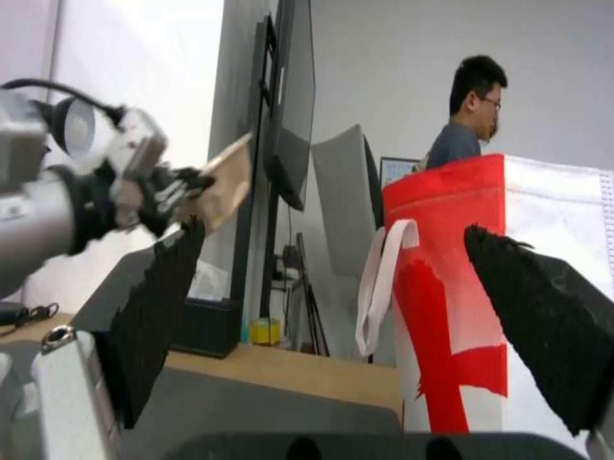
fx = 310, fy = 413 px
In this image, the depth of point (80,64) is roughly 96.8 cm.
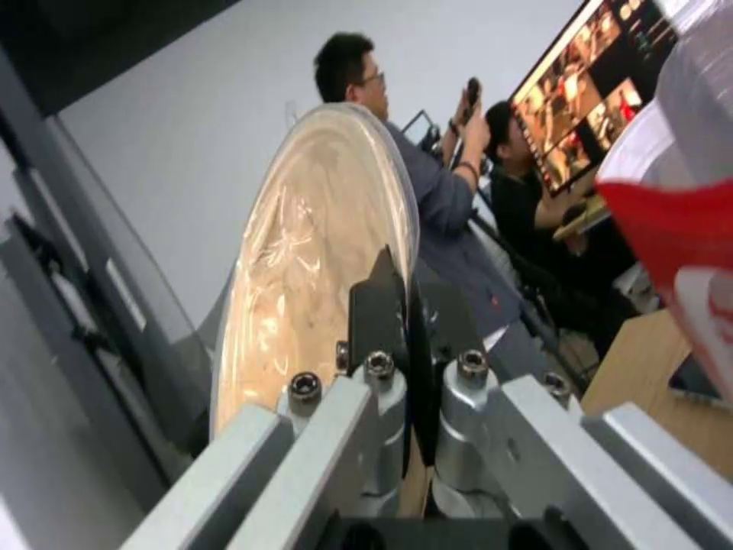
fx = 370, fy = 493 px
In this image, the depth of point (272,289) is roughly 21.3 cm.
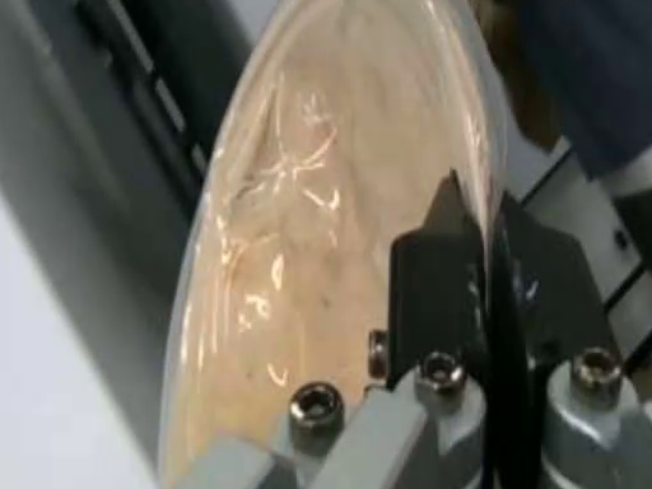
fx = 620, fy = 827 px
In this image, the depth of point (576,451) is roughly 9.0 cm.
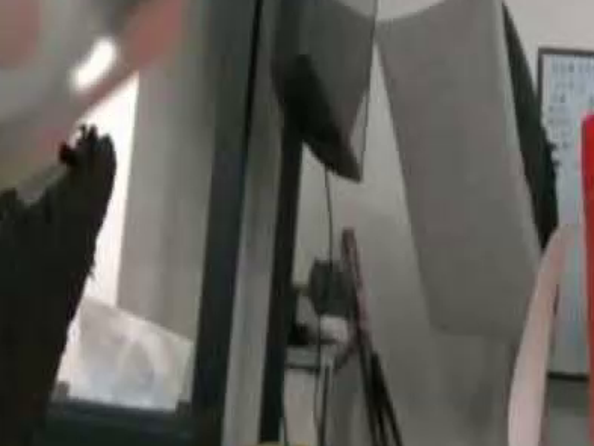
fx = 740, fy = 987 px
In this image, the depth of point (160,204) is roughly 105.1 cm.
